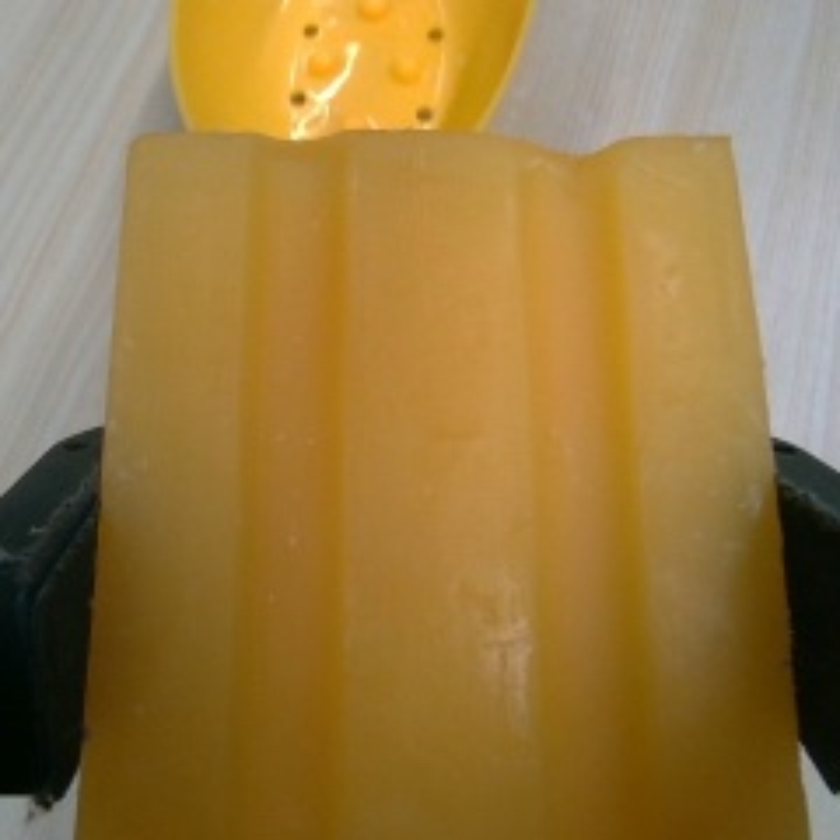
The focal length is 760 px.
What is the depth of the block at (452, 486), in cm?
7.6
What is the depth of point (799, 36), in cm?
21.3
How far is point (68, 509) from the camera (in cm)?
7.3
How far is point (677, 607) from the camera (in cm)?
7.3
